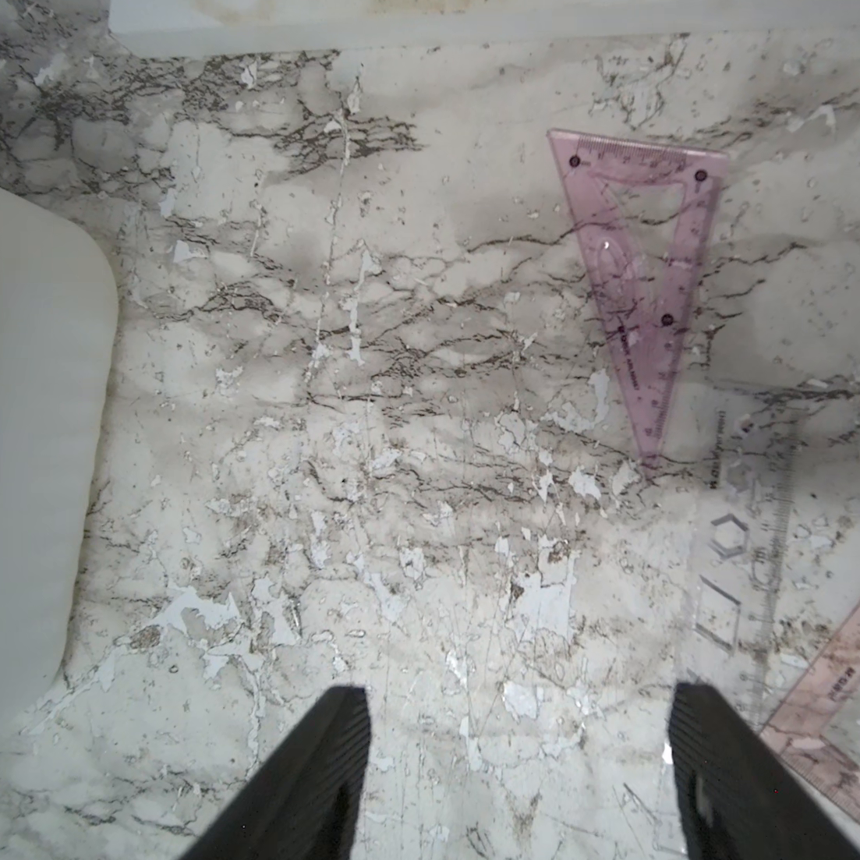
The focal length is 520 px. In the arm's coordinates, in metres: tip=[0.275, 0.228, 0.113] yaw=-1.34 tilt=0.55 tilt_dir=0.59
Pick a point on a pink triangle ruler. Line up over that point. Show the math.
Pink triangle ruler: pixel (645, 307)
Spot straight below the gripper: (568, 581)
Gap right in the image ≈ 0.029 m
Gap up in the image ≈ 0.096 m
Image right, in the arm's axes = (cos(yaw), sin(yaw)) = (cos(-1.34), sin(-1.34)) = (0.229, -0.973)
Image up, in the arm's axes = (-sin(yaw), cos(yaw)) = (0.973, 0.229)
Move = gap right × image right + gap up × image up = 0.029 × (0.229, -0.973) + 0.096 × (0.973, 0.229) = (0.100, -0.006) m
Goal = tip + move = (0.275, 0.228) + (0.100, -0.006) = (0.375, 0.222) m
Distance to move = √(0.100² + (-0.006)²) = 0.100 m
Lined up before moving (within 0.02 m)? 0.100 ≥ 0.02, so no
